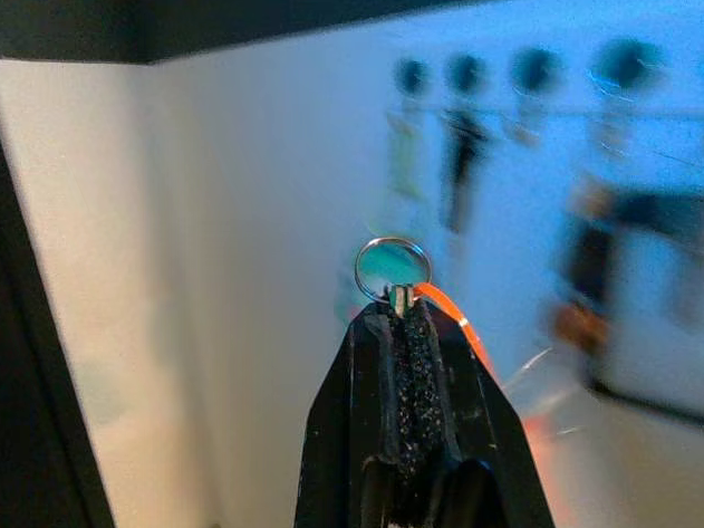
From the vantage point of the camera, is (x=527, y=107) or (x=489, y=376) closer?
(x=489, y=376)

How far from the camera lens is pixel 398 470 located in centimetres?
6.7

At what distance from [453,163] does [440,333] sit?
0.171 m

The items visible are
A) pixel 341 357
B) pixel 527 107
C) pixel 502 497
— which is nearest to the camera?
pixel 502 497

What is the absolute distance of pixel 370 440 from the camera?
0.070 meters

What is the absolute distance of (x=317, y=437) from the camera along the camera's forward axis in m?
0.073

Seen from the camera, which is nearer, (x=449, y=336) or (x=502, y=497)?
(x=502, y=497)

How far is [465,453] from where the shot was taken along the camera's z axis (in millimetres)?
68

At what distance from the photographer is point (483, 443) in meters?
0.070

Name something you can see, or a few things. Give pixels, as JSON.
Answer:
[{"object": "orange tag", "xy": [446, 304]}, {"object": "silver key ring", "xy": [393, 267]}]

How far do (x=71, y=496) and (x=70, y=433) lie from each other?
11.2 centimetres

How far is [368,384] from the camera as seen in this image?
0.257 ft

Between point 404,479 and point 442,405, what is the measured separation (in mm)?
14

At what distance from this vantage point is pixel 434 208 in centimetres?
25.5

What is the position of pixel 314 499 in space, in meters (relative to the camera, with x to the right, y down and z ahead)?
(-0.006, 0.034, 0.066)

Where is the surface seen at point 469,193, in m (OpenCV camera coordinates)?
(0.062, -0.037, 0.238)

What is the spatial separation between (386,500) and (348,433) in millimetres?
11

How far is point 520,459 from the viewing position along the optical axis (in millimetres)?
71
